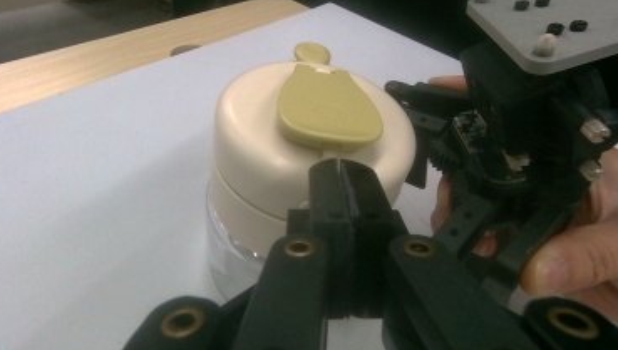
Prompt: Quick one: depth of the rounded cream lid @ (258, 146)?
Response: I'd estimate 10.0 cm.

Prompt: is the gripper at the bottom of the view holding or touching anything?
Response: its black fingers are closed together right in front of the container, and it doesn't look like they're gripping anything.

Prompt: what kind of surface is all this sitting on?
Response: a plain white tabletop or sheet

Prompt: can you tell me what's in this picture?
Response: a black gripper points at a clear container with a cream top and a yellow-green flap, while someone's hand holds another black mechanical device on the right.

Prompt: Tell me the distance from the viewpoint to the point at (158, 111).
Response: Roughly 29.7 cm from the viewpoint.

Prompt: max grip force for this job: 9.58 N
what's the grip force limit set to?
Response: 9.58 N

